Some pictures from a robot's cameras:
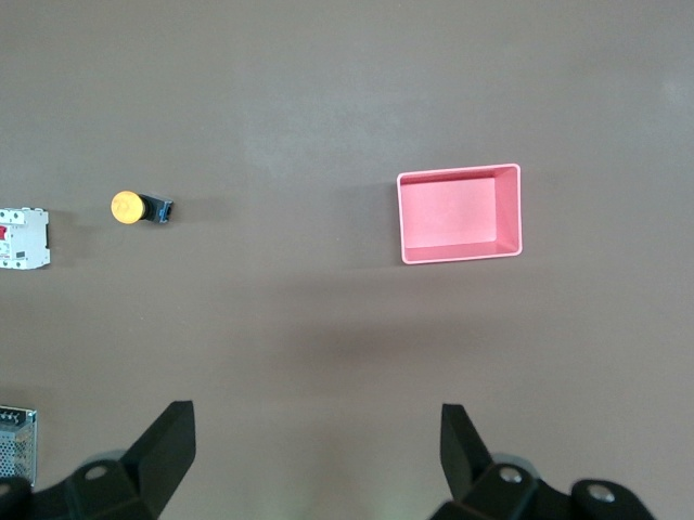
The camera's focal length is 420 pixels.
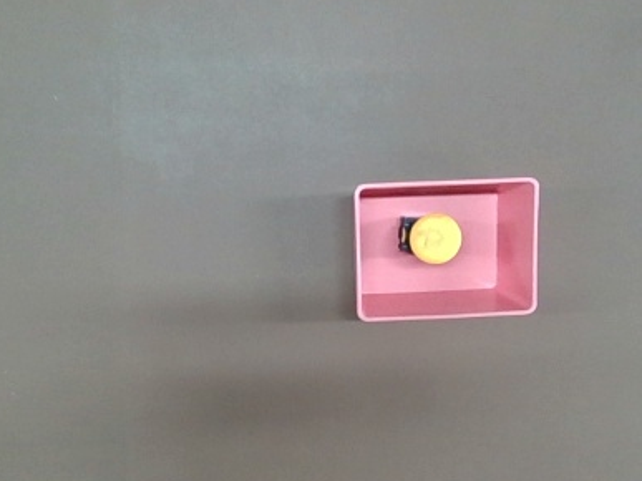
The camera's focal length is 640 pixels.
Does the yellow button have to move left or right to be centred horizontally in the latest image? left
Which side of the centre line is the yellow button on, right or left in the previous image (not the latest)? left
